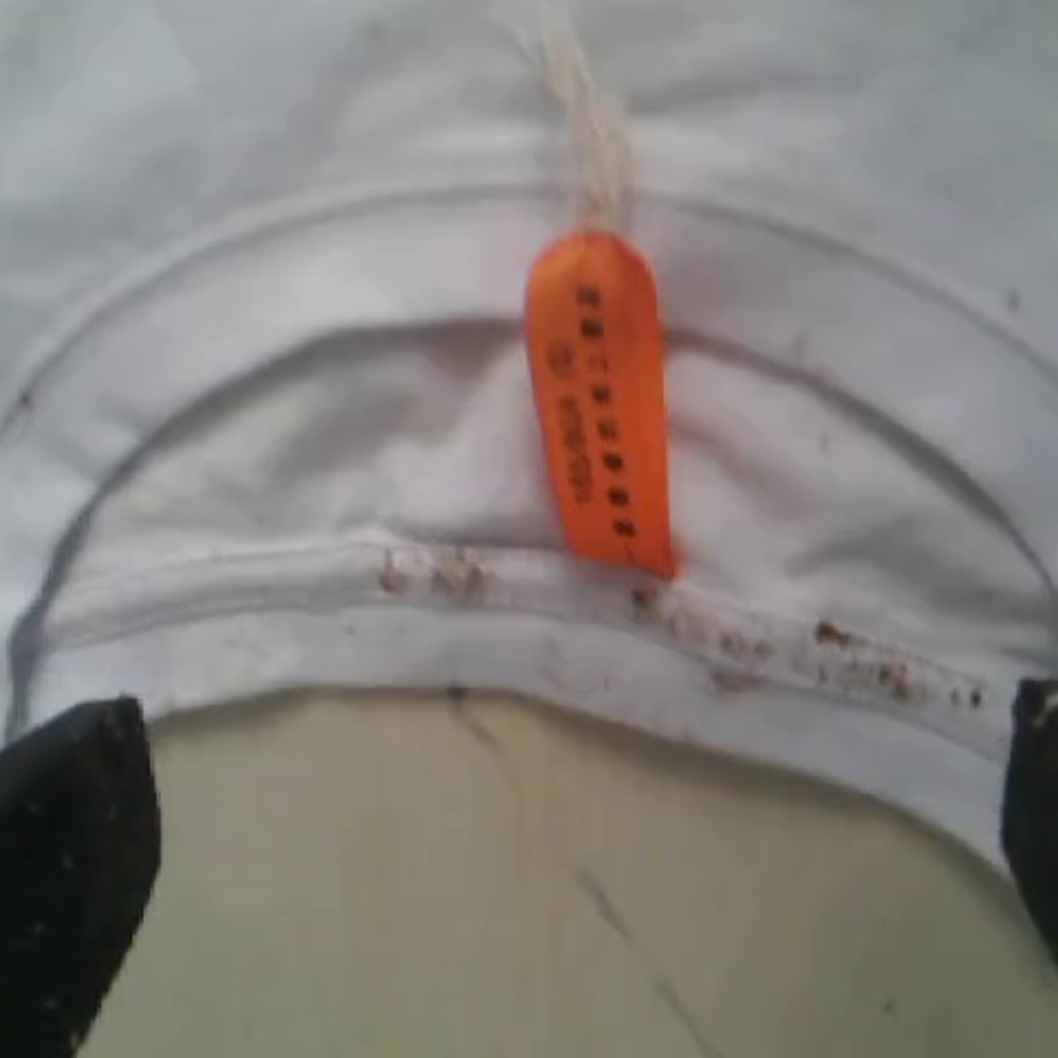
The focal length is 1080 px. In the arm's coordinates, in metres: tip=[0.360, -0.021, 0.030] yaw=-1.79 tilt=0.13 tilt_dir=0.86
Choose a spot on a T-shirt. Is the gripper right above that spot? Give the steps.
T-shirt: pixel (203, 450)
Where the gripper would land: (608, 610)
Offset right in the picture ~ -0.062 m
Offset up in the picture ~ 0.021 m
Picture right, in the arm's axes = (cos(yaw), sin(yaw)) = (cos(-1.79), sin(-1.79)) = (-0.217, -0.976)
Picture up, in the arm's axes = (-sin(yaw), cos(yaw)) = (0.976, -0.217)
Move = offset right * picture right + offset up * picture up = -0.062 * (-0.217, -0.976) + 0.021 * (0.976, -0.217) = (0.034, 0.056) m
New position = tip + move = (0.360, -0.021) + (0.034, 0.056) = (0.394, 0.035) m
Length of the move = sqrt(0.034**2 + 0.056**2) = 0.066 m
Lined up (within 0.02 m)? 0.066 >= 0.02, so no
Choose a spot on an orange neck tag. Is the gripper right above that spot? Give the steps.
Orange neck tag: pixel (591, 298)
Where the gripper would land: (608, 610)
Offset right in the picture ~ -0.001 m
Offset up in the picture ~ 0.048 m
Picture right, in the arm's axes = (cos(yaw), sin(yaw)) = (cos(-1.79), sin(-1.79)) = (-0.217, -0.976)
Picture up, in the arm's axes = (-sin(yaw), cos(yaw)) = (0.976, -0.217)
Move = offset right * picture right + offset up * picture up = -0.001 * (-0.217, -0.976) + 0.048 * (0.976, -0.217) = (0.047, -0.009) m
New position = tip + move = (0.360, -0.021) + (0.047, -0.009) = (0.407, -0.030) m
Length of the move = sqrt(0.047**2 + (-0.009)**2) = 0.048 m
Lined up (within 0.02 m)? 0.048 >= 0.02, so no
